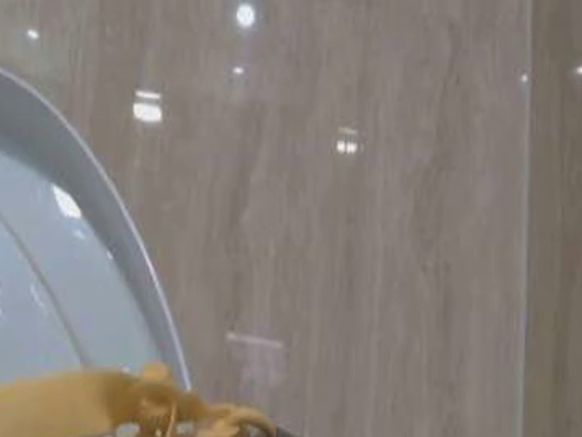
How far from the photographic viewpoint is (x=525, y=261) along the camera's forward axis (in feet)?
1.87

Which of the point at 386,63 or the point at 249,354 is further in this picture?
the point at 386,63

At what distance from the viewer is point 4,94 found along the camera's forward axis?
271mm

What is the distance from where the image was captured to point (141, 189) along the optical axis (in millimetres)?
519

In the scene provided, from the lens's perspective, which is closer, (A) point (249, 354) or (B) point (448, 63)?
(A) point (249, 354)

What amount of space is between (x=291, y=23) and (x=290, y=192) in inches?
5.55

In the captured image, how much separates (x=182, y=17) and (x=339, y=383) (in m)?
0.32

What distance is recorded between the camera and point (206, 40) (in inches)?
22.17

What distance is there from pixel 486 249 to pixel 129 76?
39.1 cm

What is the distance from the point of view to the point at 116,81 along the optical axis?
53.6cm

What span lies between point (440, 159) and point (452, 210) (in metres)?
0.04

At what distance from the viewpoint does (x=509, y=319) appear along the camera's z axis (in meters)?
0.55

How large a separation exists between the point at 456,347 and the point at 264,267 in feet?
0.67

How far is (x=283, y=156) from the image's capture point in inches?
21.73

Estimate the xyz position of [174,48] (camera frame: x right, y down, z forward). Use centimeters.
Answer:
(-12.1, -13.1, 55.5)

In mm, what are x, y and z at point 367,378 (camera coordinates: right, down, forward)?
(74, 117, 513)

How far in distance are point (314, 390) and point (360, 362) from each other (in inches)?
1.98

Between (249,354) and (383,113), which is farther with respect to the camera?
(383,113)

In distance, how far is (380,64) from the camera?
59.4 cm

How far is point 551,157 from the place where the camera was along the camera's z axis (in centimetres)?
58.8

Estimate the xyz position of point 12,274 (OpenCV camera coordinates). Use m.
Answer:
(-0.113, 0.017, 0.206)
